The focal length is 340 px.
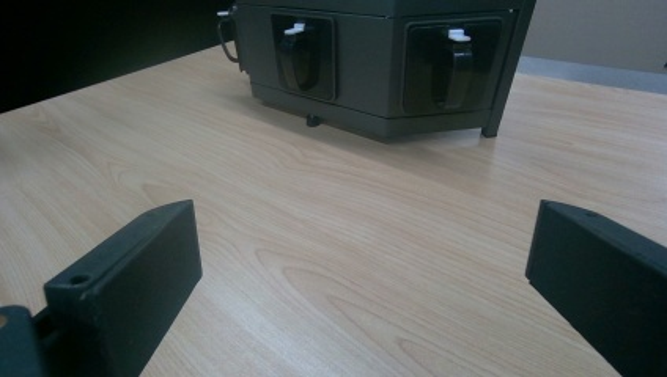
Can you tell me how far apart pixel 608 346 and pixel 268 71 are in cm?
48.1

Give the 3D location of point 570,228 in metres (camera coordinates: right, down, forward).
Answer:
(0.059, 0.010, 0.084)

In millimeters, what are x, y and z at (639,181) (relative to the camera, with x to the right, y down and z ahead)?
(307, -8, 338)

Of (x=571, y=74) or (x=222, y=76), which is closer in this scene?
(x=222, y=76)

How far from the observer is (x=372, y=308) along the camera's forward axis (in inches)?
9.52

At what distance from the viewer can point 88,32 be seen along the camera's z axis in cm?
62.9

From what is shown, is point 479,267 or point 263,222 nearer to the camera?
point 479,267

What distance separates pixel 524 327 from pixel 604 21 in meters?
1.66

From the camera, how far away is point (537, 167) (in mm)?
368

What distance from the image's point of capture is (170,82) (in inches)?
24.87

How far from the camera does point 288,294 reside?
0.26 m

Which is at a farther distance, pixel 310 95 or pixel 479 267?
pixel 310 95

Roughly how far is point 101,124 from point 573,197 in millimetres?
610

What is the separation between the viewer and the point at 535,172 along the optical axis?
1.186 ft

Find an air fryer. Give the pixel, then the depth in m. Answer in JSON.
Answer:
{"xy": [378, 110], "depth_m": 0.386}

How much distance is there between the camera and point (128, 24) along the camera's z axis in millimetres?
675

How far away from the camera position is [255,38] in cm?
46.8

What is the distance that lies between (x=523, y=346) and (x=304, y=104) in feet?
1.20
